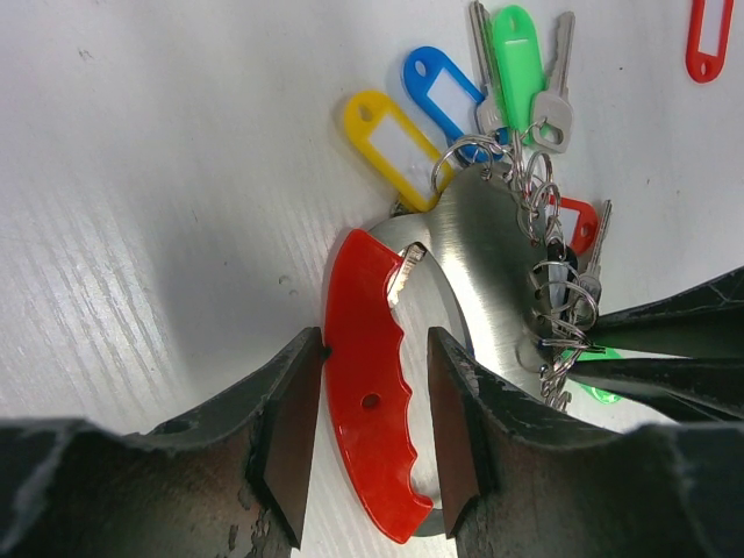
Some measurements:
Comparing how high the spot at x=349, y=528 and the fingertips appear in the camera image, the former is lower.
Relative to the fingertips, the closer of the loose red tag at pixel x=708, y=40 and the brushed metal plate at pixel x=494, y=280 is the brushed metal plate.
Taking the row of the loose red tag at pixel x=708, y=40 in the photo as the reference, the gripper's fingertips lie below it.
